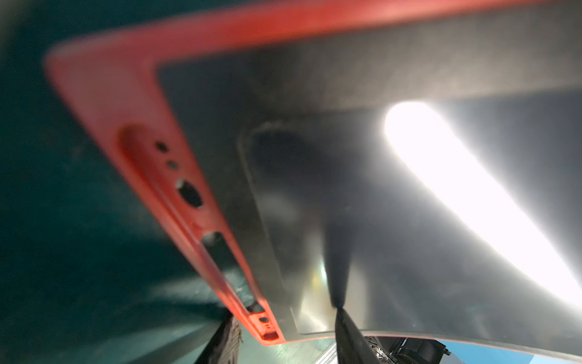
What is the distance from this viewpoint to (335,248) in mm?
73

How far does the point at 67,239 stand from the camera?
44mm

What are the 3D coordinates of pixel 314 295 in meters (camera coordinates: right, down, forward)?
(0.012, 0.042, 0.091)

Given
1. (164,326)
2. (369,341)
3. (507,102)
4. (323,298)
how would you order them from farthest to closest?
(369,341)
(323,298)
(164,326)
(507,102)

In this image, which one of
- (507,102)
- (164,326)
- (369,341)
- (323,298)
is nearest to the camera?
(507,102)

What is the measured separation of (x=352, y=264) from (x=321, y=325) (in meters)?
0.052

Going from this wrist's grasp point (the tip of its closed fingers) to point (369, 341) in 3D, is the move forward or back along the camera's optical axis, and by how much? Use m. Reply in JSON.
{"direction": "forward", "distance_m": 0.363}

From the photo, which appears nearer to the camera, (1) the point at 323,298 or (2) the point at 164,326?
(2) the point at 164,326

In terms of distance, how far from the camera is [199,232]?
0.206ft

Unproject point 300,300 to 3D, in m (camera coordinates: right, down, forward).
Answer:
(0.006, 0.045, 0.093)

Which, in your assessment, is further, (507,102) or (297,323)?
(297,323)

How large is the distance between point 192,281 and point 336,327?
0.060m

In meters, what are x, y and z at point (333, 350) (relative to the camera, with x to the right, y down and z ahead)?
(0.068, 0.218, 0.302)

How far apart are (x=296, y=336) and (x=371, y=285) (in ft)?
0.196

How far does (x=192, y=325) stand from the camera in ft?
0.268

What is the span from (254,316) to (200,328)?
0.025 m

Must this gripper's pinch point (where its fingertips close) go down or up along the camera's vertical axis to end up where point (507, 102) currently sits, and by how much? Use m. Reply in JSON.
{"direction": "up", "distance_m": 0.069}

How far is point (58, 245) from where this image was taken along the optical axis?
0.142 ft

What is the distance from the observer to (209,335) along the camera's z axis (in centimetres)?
9.1

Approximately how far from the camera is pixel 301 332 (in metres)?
0.114

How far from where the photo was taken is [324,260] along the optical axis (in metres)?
0.077

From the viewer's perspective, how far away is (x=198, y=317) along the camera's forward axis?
0.082 m

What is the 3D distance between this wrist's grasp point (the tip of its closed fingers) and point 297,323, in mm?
19

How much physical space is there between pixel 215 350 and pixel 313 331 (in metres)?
0.065

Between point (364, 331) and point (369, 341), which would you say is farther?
point (369, 341)

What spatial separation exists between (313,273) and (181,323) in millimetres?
53

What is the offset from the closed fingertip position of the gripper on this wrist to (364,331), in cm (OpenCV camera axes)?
(4.2, 2.0, 1.7)
